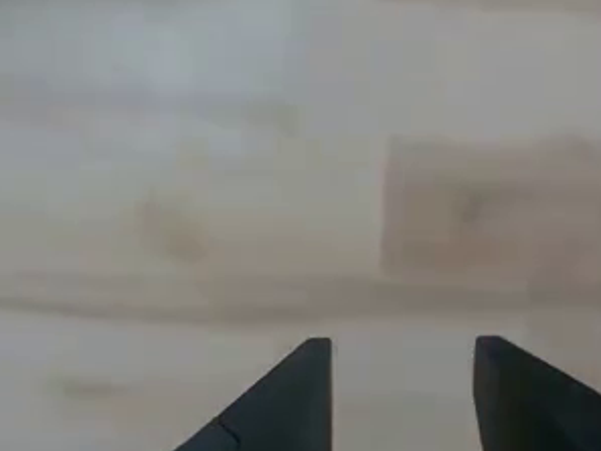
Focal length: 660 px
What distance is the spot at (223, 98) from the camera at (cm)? Approximately 21.5 cm.
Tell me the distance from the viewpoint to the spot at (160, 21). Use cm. Roughly 21.3 cm.
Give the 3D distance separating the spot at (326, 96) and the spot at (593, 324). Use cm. Estimated: 11.9 cm.
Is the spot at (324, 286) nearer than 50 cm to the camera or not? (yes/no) yes
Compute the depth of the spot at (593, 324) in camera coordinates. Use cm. Close to 21.6 cm.
